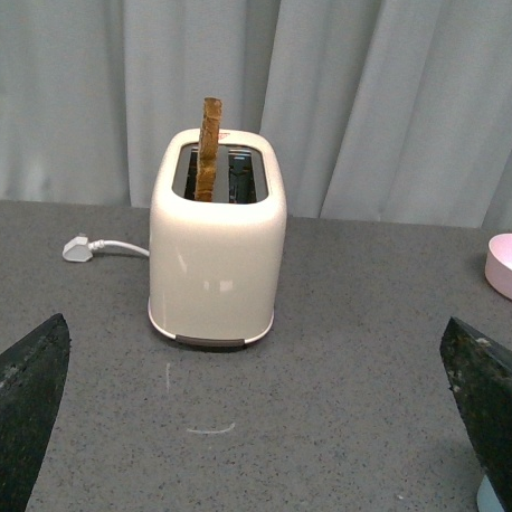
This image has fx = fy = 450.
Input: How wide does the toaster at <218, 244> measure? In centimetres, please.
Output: 12.1 centimetres
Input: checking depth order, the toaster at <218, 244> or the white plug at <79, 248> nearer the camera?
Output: the toaster
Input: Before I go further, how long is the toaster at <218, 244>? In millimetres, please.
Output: 248 millimetres
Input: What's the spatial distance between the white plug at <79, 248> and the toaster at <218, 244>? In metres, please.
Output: 0.256 metres
